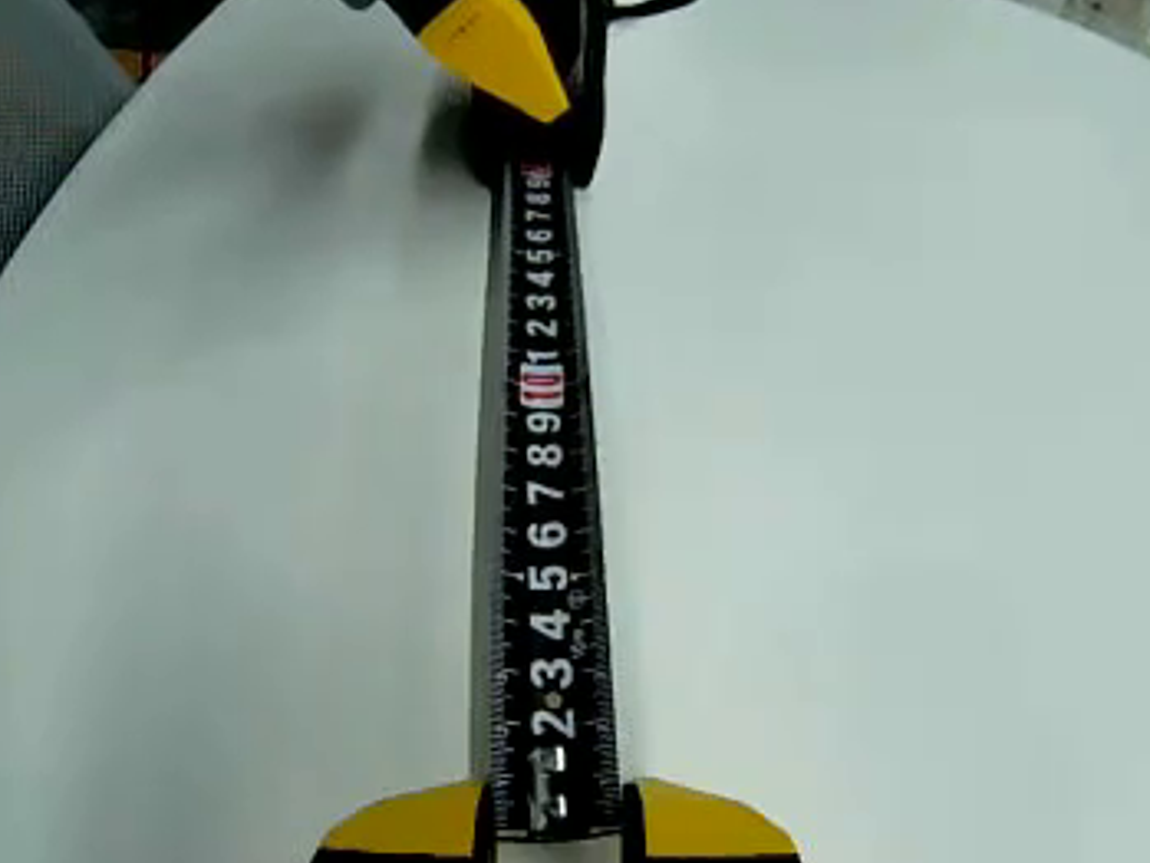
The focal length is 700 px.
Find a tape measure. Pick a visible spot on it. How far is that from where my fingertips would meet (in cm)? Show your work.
Where the fingertips would meet: pixel (584, 763), depth ≈ 12.5 cm
Tape measure: pixel (548, 637), depth ≈ 12.7 cm
Ahead = object depth - fingertip depth = 12.7 - 12.5 = 0.2 cm
Right of the fingertips ≈ -0.7 cm
Down from the fingertips ≈ -2.6 cm
Distance = sqrt(ahead^2 + right^2 + down^2) = sqrt(0.2^2 + (-0.7)^2 + (-2.6)^2) = 2.7 cm
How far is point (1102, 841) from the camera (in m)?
0.115
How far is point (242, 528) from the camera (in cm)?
16.0
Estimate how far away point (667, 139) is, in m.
0.259
